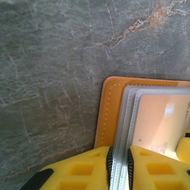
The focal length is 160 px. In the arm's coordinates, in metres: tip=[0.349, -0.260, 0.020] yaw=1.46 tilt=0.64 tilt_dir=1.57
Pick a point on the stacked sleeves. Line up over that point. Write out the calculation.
Stacked sleeves: pixel (123, 118)
Spot straight below the gripper: (119, 153)
Gap right in the image ≈ 0.004 m
Gap up in the image ≈ 0.023 m
Image right, in the arm's axes = (cos(yaw), sin(yaw)) = (cos(1.46), sin(1.46)) = (0.111, 0.994)
Image up, in the arm's axes = (-sin(yaw), cos(yaw)) = (-0.994, 0.111)
Move = gap right · image right + gap up · image up = 0.004 · (0.111, 0.994) + 0.023 · (-0.994, 0.111) = (-0.022, 0.007) m
New position = tip + move = (0.349, -0.260) + (-0.022, 0.007) = (0.327, -0.253) m
Distance to move = √((-0.022)² + 0.007²) = 0.023 m
Lined up already (within 0.02 m)? 0.023 ≥ 0.02, so no
